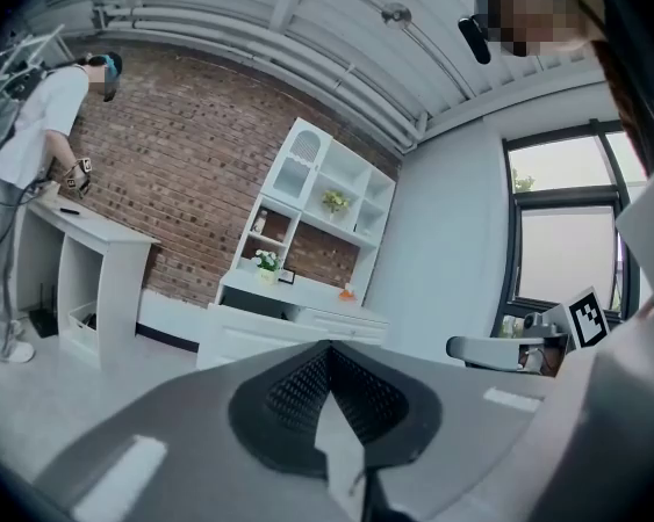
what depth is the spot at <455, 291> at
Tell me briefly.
Depth: 1066 millimeters.
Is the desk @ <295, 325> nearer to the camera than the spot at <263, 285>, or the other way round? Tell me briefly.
The desk @ <295, 325> sits closer.
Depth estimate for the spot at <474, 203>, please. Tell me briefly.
It's 1085 millimeters away.
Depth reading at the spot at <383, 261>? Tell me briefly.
Depth: 1789 millimeters.
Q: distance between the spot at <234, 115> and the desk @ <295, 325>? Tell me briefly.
Looks like 1689 millimeters.
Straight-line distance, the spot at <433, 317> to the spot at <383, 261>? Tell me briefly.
Roughly 786 millimeters.
